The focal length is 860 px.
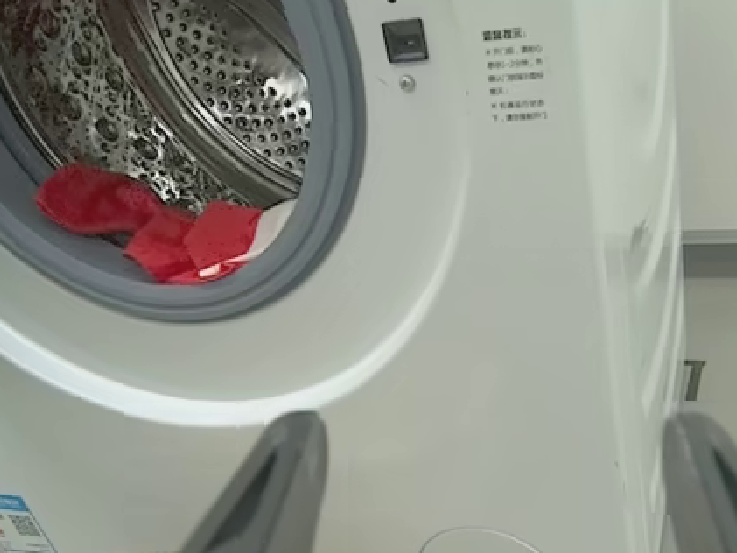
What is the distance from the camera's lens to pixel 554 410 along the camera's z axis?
0.463 m

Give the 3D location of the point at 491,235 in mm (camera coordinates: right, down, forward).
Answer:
(61, -20, 437)

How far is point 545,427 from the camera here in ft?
1.539

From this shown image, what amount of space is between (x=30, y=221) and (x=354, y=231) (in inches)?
9.61

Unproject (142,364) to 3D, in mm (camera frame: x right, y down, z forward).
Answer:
(-149, 60, 589)

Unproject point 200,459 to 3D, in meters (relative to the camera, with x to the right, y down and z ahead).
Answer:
(-0.113, 0.123, 0.580)

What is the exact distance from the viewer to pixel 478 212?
435 millimetres

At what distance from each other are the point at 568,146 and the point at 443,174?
0.066 m

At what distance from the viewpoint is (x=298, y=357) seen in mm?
534

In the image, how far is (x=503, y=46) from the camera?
399 millimetres

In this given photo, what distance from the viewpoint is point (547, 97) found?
1.309 ft

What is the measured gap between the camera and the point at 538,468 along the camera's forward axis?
0.483 meters

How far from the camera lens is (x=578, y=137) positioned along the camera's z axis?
0.400 meters

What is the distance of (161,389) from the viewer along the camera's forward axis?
1.936ft
